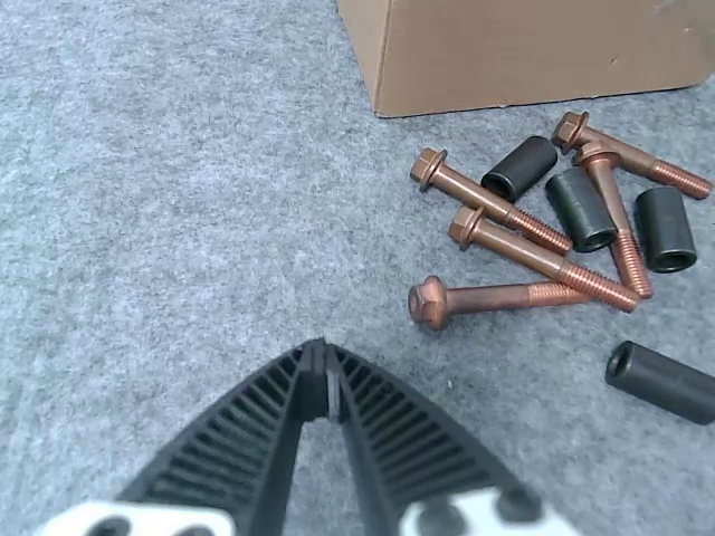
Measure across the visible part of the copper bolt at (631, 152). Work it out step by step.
True span: about 6.7 cm
Edges: (557, 127), (695, 174)
Apparent span = sqrt((695 - 557)^2 + (174 - 127)^2) = 146 px
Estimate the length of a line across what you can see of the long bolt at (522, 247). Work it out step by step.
True span: about 6.8 cm
Edges: (453, 221), (620, 285)
Apparent span = sqrt((620 - 453)^2 + (285 - 221)^2) = 179 px
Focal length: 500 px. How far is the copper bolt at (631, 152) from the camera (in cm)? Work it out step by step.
Depth = focal length * true span / apparent span = 500 * 6.7 / 146 = 22.9 cm
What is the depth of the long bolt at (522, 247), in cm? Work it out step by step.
Depth = focal length * true span / apparent span = 500 * 6.8 / 179 = 19.0 cm
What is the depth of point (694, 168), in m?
0.249
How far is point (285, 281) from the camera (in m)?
0.200
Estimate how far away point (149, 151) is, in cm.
22.8
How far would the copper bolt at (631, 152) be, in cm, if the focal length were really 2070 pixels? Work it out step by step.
Depth = focal length * true span / apparent span = 2070 * 6.7 / 146 = 95.0 cm
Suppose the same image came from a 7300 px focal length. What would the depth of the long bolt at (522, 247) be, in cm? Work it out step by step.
Depth = focal length * true span / apparent span = 7300 * 6.8 / 179 = 277.3 cm
